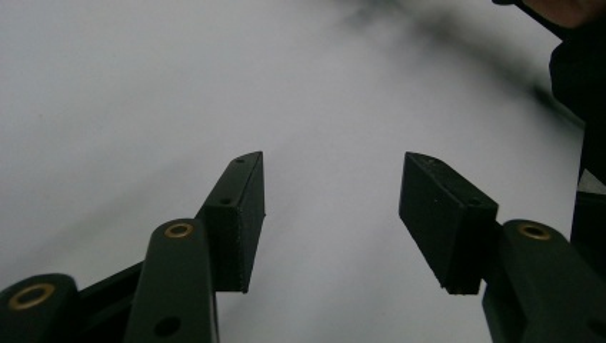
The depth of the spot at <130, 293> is 66 mm.
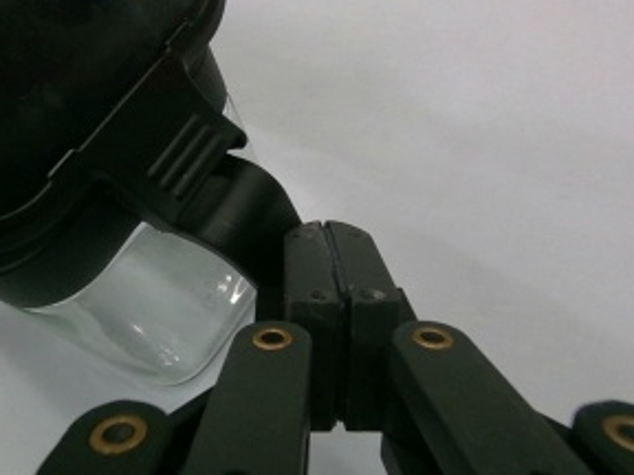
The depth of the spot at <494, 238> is 153 mm.
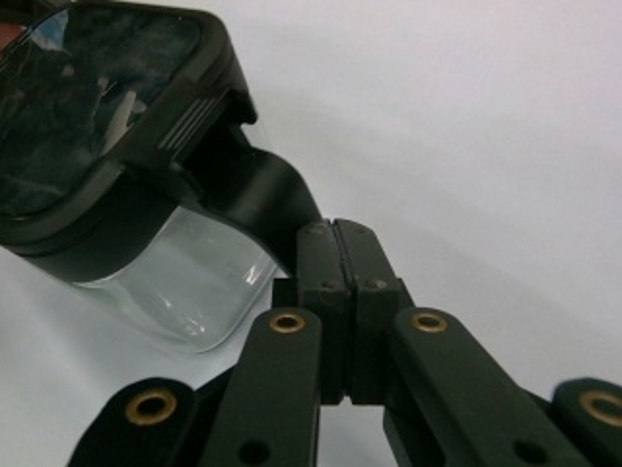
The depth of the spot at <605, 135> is 161 mm.
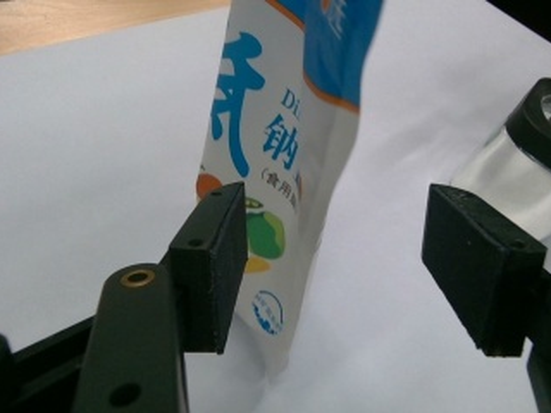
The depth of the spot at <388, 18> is 418 mm.
